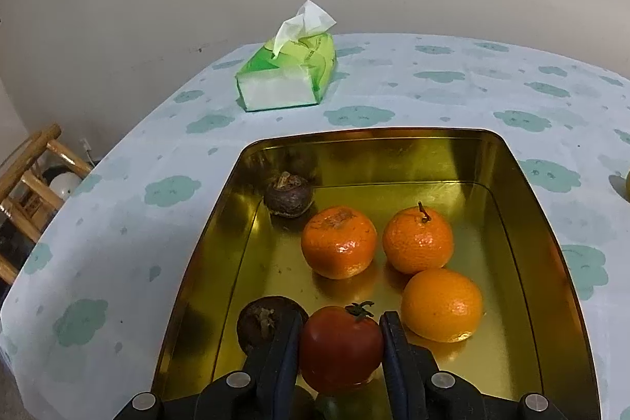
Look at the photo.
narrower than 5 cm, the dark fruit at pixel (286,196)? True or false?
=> True.
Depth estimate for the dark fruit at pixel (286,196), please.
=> Estimated at 21.0 cm.
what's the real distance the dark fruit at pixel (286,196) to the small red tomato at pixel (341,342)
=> That's roughly 13.0 cm.
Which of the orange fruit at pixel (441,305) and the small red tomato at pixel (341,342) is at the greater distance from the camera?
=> It's the orange fruit.
